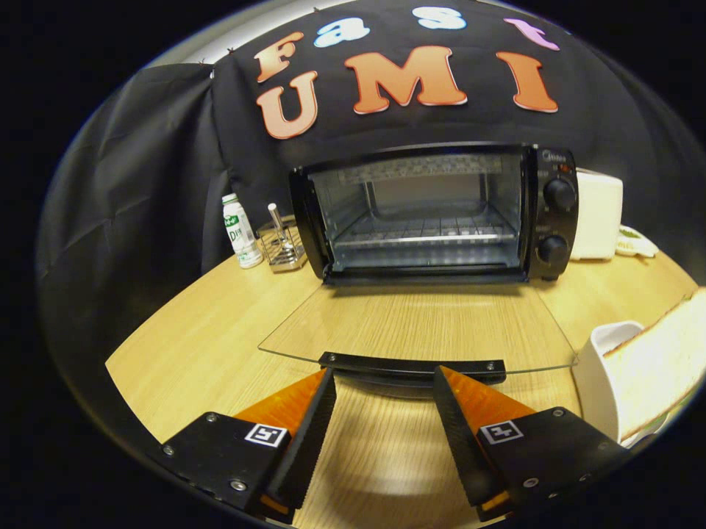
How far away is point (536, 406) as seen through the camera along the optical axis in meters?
0.108

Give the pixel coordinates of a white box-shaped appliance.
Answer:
(597,214)

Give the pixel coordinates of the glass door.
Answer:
(418, 322)

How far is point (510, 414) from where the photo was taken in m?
0.067

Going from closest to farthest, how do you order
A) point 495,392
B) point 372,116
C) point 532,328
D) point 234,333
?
point 495,392, point 532,328, point 234,333, point 372,116

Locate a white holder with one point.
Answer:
(598, 382)

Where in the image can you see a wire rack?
(426, 232)

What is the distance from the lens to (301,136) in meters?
0.713

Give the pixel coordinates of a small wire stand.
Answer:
(282, 246)

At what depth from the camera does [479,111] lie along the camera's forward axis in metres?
0.477

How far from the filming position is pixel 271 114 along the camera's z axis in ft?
2.285

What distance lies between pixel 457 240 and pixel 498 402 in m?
0.234

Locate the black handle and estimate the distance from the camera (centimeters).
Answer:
[413, 365], 14.1 centimeters

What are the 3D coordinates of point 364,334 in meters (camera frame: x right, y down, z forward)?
(0.011, 0.083, 0.238)

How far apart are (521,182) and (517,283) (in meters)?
0.130

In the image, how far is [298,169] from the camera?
0.848 ft

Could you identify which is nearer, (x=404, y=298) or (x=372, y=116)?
(x=404, y=298)

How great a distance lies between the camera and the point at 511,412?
0.067 meters

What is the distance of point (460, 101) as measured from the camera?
484mm

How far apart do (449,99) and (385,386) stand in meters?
0.775

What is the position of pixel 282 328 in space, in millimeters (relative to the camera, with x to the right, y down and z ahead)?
(-89, 88, 280)

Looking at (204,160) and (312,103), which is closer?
(312,103)

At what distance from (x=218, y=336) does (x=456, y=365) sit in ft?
1.016
